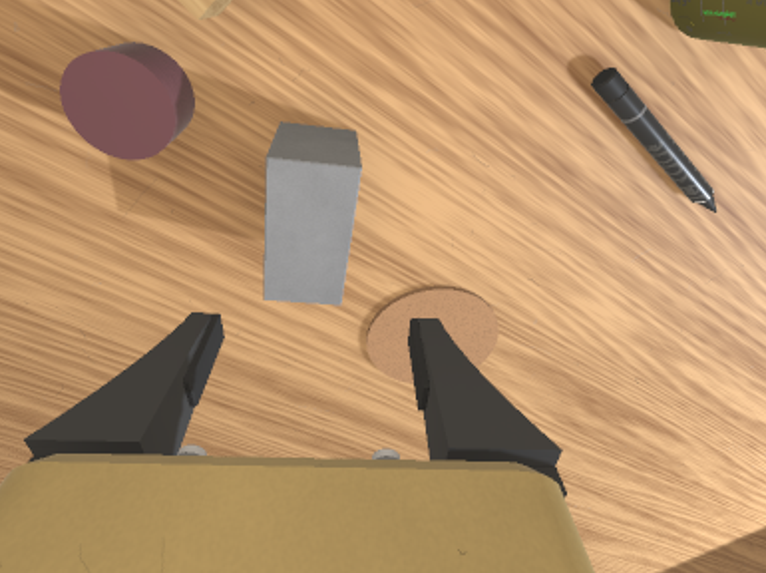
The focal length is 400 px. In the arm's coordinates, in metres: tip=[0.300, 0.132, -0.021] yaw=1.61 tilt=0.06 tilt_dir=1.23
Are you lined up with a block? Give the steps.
Block: at (309, 211)
Spot straight below the gripper: (322, 212)
Gap right in the picture ≈ -0.006 m
Gap up in the picture ≈ 0.000 m
Picture right, in the arm's axes = (cos(yaw), sin(yaw)) = (cos(1.61), sin(1.61)) = (-0.039, 0.999)
Picture up, in the arm's axes = (-sin(yaw), cos(yaw)) = (-0.999, -0.039)
Move = gap right * picture right + gap up * picture up = -0.006 * (-0.039, 0.999) + 0.000 * (-0.999, -0.039) = (0.000, -0.006) m
New position = tip + move = (0.300, 0.132) + (0.000, -0.006) = (0.300, 0.126) m
Distance to move = sqrt(0.000^2 + (-0.006)^2) = 0.006 m
Lined up (within 0.02 m)? 0.006 < 0.02, so yes
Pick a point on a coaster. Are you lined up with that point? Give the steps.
Coaster: at (430, 301)
Spot straight below the gripper: (322, 212)
Gap right in the picture ≈ 0.072 m
Gap up in the picture ≈ -0.096 m
Picture right, in the arm's axes = (cos(yaw), sin(yaw)) = (cos(1.61), sin(1.61)) = (-0.039, 0.999)
Picture up, in the arm's axes = (-sin(yaw), cos(yaw)) = (-0.999, -0.039)
Move = gap right * picture right + gap up * picture up = 0.072 * (-0.039, 0.999) + (-0.096) * (-0.999, -0.039) = (0.093, 0.076) m
New position = tip + move = (0.300, 0.132) + (0.093, 0.076) = (0.393, 0.208) m
Distance to move = sqrt(0.093^2 + 0.076^2) = 0.120 m
Lined up (within 0.02 m)? 0.120 >= 0.02, so no
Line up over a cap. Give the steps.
Cap: at (128, 100)
Spot straight below the gripper: (322, 212)
Gap right in the picture ≈ -0.083 m
Gap up in the picture ≈ 0.043 m
Picture right, in the arm's axes = (cos(yaw), sin(yaw)) = (cos(1.61), sin(1.61)) = (-0.039, 0.999)
Picture up, in the arm's axes = (-sin(yaw), cos(yaw)) = (-0.999, -0.039)
Move = gap right * picture right + gap up * picture up = -0.083 * (-0.039, 0.999) + 0.043 * (-0.999, -0.039) = (-0.040, -0.085) m
New position = tip + move = (0.300, 0.132) + (-0.040, -0.085) = (0.260, 0.047) m
Distance to move = sqrt((-0.040)^2 + (-0.085)^2) = 0.094 m
Lined up to begin with (within 0.02 m)? 0.094 >= 0.02, so no
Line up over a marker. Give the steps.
Marker: at (653, 136)
Spot straight below the gripper: (322, 212)
Gap right in the picture ≈ 0.175 m
Gap up in the picture ≈ 0.024 m
Picture right, in the arm's axes = (cos(yaw), sin(yaw)) = (cos(1.61), sin(1.61)) = (-0.039, 0.999)
Picture up, in the arm's axes = (-sin(yaw), cos(yaw)) = (-0.999, -0.039)
Move = gap right * picture right + gap up * picture up = 0.175 * (-0.039, 0.999) + 0.024 * (-0.999, -0.039) = (-0.031, 0.174) m
New position = tip + move = (0.300, 0.132) + (-0.031, 0.174) = (0.269, 0.306) m
Distance to move = sqrt((-0.031)^2 + 0.174^2) = 0.177 m
Lined up to begin with (within 0.02 m)? 0.177 >= 0.02, so no
